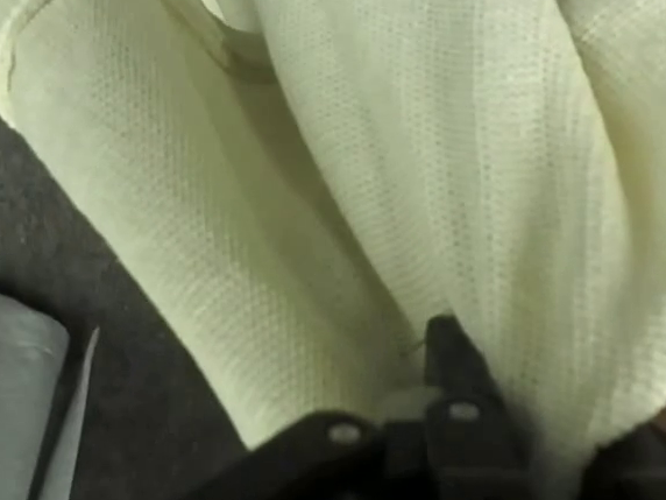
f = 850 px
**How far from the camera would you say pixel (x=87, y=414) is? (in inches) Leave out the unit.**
82.2

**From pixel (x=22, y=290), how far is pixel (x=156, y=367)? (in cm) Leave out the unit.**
35.7

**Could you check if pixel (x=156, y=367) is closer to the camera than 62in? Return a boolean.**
false

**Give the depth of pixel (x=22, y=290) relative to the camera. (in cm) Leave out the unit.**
183.3

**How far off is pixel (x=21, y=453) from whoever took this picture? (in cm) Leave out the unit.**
153.9

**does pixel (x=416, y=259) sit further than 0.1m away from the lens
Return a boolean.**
true

